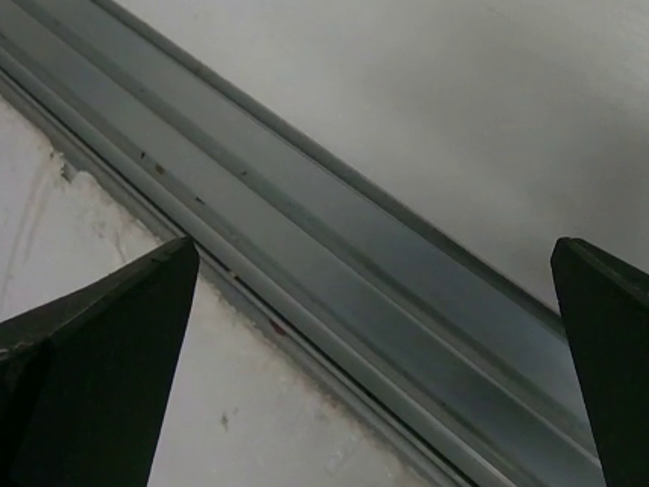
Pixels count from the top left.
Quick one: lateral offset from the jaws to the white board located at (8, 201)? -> It comes to 20.1 cm left.
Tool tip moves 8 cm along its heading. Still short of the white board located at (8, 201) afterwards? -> yep
